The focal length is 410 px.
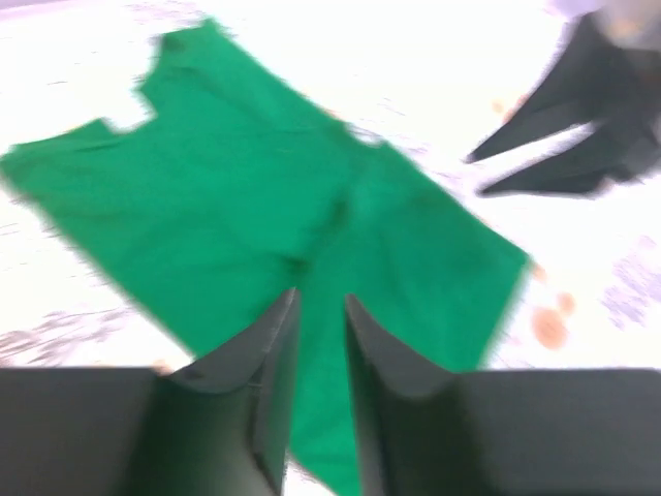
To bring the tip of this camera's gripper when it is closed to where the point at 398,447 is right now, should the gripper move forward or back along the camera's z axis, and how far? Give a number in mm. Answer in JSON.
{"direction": "back", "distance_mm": 101}

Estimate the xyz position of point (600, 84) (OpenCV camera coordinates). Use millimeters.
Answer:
(159, -95, 228)

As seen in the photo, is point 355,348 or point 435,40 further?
point 435,40

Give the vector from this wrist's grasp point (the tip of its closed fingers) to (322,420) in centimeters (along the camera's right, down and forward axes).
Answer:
(0.2, 10.2, 13.8)

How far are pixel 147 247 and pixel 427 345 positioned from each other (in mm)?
234

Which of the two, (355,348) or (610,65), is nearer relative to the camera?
(355,348)

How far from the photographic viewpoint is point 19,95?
31.6cm

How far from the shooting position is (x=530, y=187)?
27.2cm

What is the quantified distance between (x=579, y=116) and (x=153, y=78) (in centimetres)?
33.7

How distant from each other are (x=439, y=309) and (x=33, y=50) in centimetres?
40.4

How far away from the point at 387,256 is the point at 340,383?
0.381ft

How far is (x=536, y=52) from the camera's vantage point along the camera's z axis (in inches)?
21.03

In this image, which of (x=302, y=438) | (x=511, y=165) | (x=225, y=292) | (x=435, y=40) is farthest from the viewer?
(x=435, y=40)

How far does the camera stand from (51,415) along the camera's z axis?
1.25 inches

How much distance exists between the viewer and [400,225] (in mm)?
369

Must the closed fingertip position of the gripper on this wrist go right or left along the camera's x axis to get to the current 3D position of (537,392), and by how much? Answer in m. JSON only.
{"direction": "right", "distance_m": 0.019}

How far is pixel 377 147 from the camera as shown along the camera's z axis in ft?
1.321

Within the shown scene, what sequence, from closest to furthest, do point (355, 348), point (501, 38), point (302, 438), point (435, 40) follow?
point (355, 348), point (302, 438), point (435, 40), point (501, 38)

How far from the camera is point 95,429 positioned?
31 mm

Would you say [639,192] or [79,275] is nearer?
[79,275]

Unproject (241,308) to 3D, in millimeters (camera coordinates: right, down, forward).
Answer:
(-61, 43, 306)

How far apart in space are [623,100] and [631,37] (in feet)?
0.093

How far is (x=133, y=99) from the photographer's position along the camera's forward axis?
0.343 metres

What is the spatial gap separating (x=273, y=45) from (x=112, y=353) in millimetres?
321

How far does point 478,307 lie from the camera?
0.367 metres

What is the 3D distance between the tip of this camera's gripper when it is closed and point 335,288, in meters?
0.178

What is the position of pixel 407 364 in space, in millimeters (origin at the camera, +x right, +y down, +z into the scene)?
(17, 23, 81)
